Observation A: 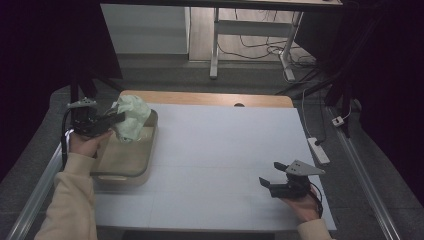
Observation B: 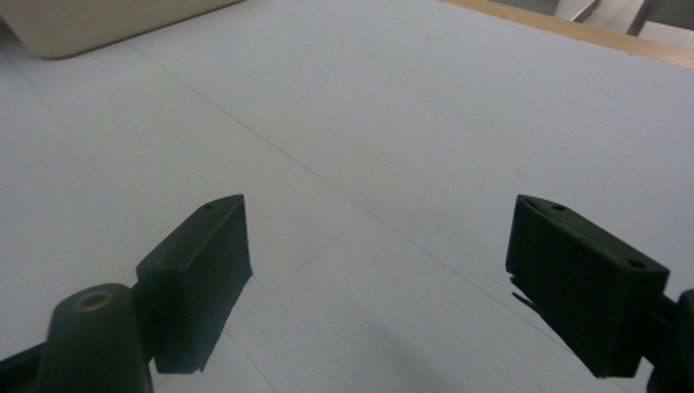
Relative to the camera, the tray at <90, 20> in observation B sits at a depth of 323 mm.
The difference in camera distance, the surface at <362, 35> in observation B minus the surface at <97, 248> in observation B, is 167 mm.
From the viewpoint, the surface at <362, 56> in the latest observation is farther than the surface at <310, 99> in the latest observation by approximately 46 mm.
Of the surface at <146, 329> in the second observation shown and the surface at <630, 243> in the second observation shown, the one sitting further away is the surface at <630, 243> in the second observation shown.
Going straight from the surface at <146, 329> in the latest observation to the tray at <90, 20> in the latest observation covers 372 mm.
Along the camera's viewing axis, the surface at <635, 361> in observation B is 68 mm out.
